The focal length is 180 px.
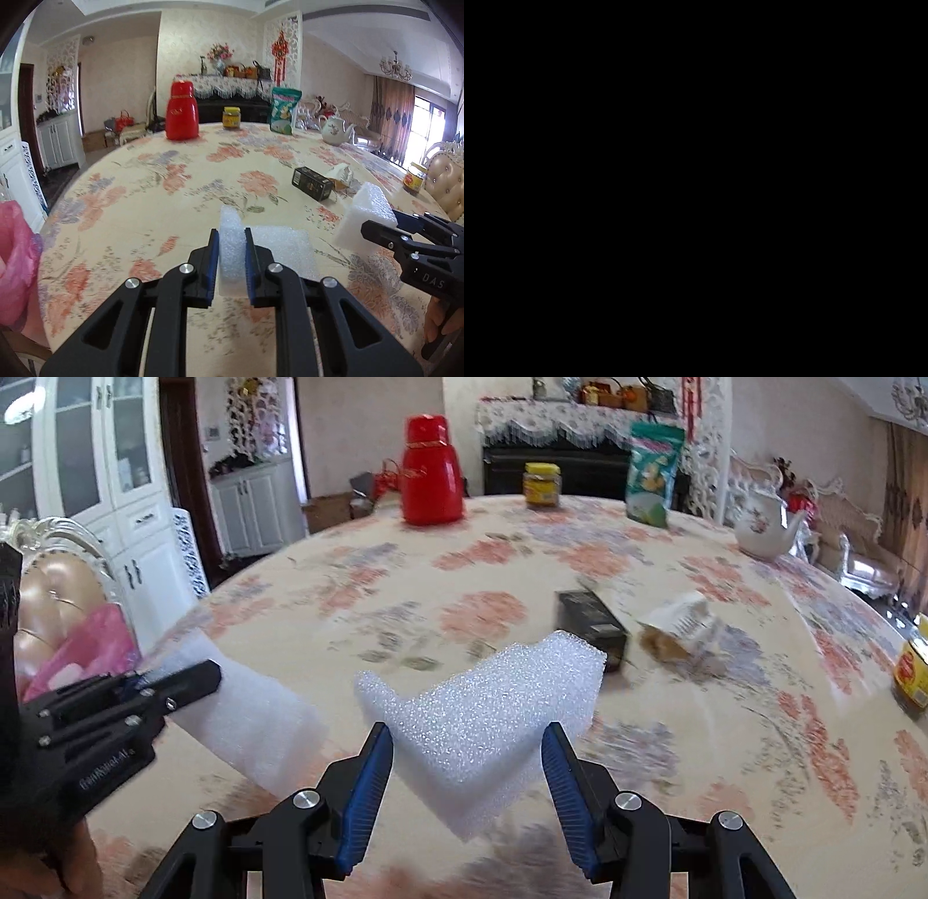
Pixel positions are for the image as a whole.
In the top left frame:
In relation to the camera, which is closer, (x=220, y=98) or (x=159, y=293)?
(x=159, y=293)

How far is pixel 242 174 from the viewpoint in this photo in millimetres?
413

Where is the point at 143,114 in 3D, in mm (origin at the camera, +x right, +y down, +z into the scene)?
(-1920, -1666, 3278)

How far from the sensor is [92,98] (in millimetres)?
2599

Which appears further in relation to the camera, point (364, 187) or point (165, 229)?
point (165, 229)

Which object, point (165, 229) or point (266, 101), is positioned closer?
point (165, 229)

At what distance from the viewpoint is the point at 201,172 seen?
1.349 ft

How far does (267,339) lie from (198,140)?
0.64 m

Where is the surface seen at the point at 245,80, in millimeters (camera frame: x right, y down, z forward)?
(211, -1646, 2306)

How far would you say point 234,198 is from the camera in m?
0.33

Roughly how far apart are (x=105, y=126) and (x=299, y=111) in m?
4.07

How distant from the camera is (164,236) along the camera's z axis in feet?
0.75

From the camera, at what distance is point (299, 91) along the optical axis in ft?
2.39

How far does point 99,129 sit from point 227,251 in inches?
171.55

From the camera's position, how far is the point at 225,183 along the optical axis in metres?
0.37

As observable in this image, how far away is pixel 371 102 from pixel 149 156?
20.591 feet

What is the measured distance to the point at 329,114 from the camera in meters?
3.15

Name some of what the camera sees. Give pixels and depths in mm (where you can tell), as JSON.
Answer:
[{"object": "red thermos", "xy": [182, 112], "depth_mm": 606}, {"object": "black box", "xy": [312, 184], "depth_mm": 334}, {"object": "crumpled paper carton", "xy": [340, 174], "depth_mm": 356}, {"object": "pink plastic bag", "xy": [15, 261]}, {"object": "green snack bag", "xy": [284, 112], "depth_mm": 789}, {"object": "yellow-lidded jar", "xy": [231, 118], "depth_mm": 807}]
